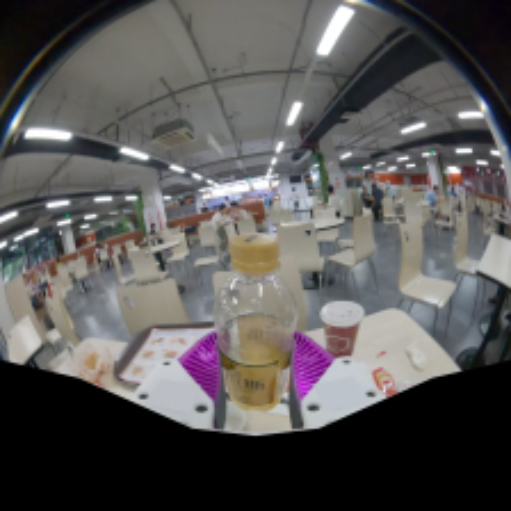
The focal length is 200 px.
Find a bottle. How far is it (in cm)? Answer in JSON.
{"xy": [256, 315], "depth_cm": 9.3}
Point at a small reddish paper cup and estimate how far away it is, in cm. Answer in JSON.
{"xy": [341, 320], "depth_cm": 34.0}
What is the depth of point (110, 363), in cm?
39.6
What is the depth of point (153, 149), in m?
4.616
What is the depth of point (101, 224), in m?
6.384
